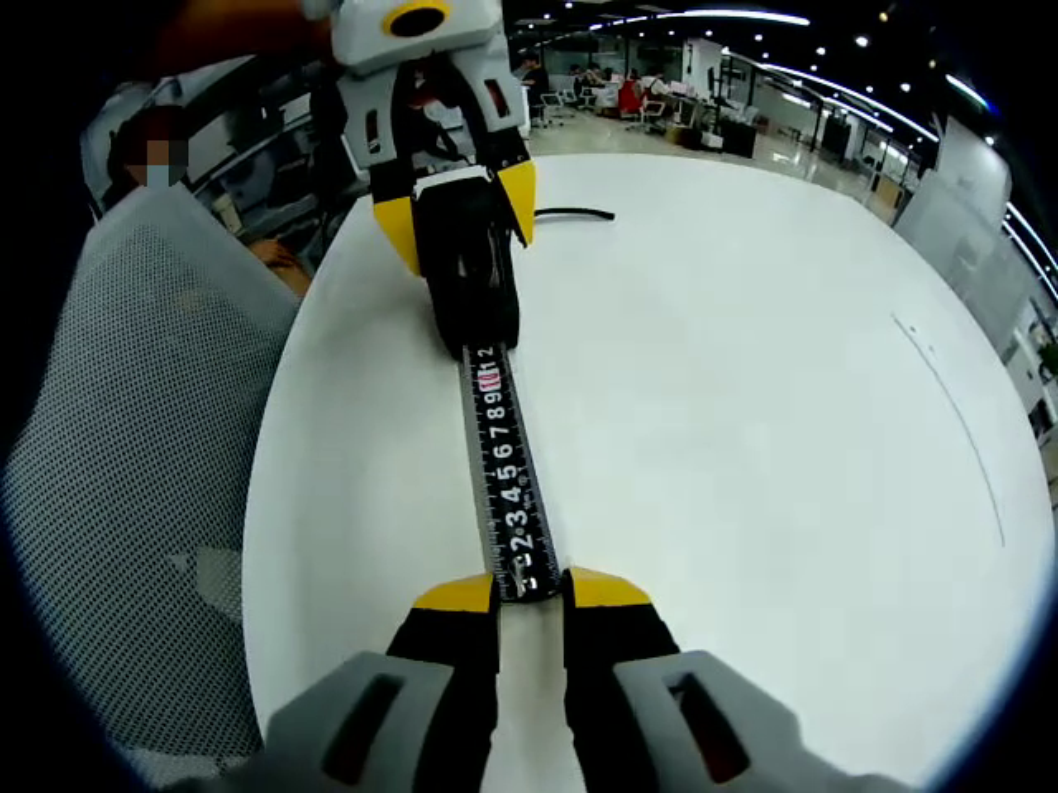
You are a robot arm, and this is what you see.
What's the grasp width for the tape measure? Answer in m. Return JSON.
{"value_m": 0.025}
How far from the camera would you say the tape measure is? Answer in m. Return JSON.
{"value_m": 0.114}
